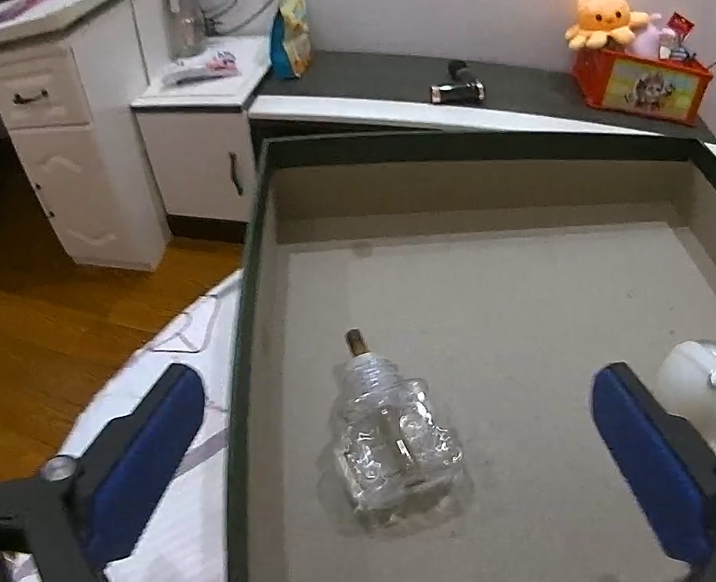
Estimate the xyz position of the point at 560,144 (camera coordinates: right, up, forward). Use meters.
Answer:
(0.115, 0.082, 0.243)

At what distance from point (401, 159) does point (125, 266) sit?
114.8cm

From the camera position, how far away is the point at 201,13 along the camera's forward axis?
1.05m

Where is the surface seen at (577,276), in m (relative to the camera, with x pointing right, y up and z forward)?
(0.121, 0.006, 0.242)

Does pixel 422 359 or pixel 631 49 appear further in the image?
pixel 631 49

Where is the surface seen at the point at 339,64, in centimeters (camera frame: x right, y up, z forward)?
(-5.4, 56.8, 110.0)

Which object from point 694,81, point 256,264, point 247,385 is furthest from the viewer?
point 694,81

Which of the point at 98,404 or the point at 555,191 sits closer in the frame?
the point at 98,404

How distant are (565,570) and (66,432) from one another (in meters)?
1.07

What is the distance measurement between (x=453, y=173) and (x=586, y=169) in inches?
3.32

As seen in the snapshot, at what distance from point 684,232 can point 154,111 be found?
104.1 cm

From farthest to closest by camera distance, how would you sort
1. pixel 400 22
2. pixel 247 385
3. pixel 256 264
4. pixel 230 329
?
pixel 400 22, pixel 230 329, pixel 256 264, pixel 247 385

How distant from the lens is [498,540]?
0.16 metres

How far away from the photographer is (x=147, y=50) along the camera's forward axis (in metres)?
0.96

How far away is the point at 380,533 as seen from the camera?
16.3 centimetres

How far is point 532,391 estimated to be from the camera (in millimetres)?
199

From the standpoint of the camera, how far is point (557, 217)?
267mm

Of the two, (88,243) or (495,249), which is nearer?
(495,249)

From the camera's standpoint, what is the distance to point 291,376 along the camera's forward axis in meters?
0.21

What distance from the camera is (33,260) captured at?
1.22 m

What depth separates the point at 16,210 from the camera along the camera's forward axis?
1371 mm

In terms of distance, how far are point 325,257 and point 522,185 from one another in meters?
0.12

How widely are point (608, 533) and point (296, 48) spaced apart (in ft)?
3.72
